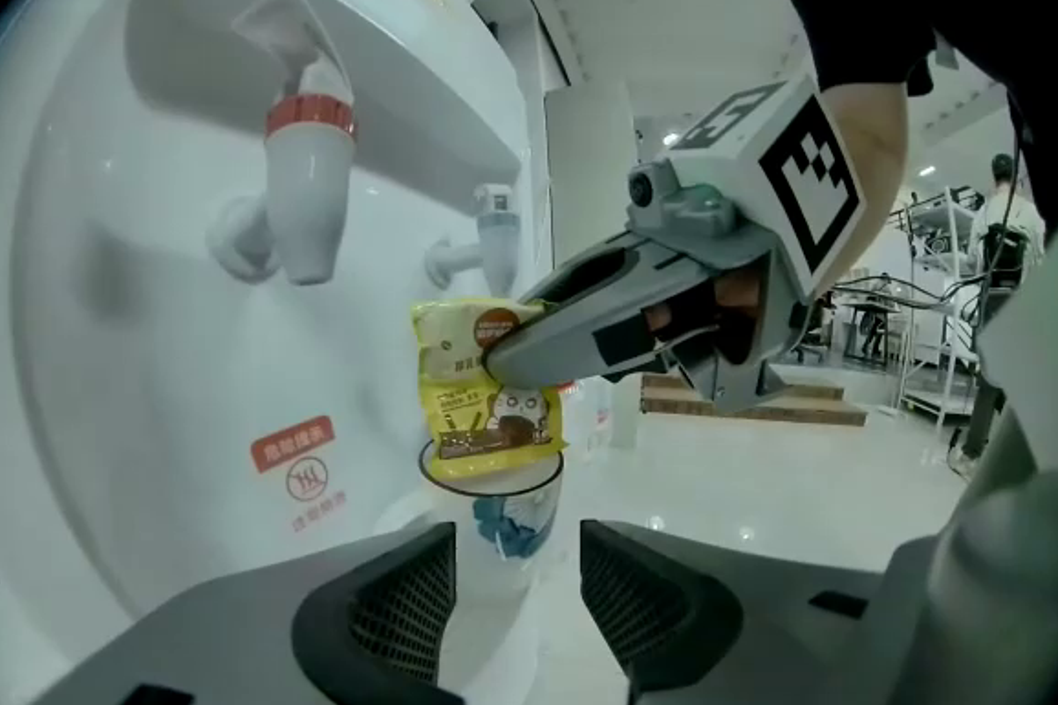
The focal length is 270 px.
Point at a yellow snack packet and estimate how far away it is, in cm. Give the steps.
Pixel: (485, 427)
Endpoints: (477, 298), (498, 469)
Apparent size = sqrt((498 - 477)**2 + (469 - 298)**2) = 172 px
True size ~ 9.5 cm
Distance = focal length * true size / apparent size = 270 * 9.5 / 172 = 14.9 cm
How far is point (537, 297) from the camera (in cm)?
16.8
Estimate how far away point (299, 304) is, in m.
0.097
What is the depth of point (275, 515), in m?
0.092
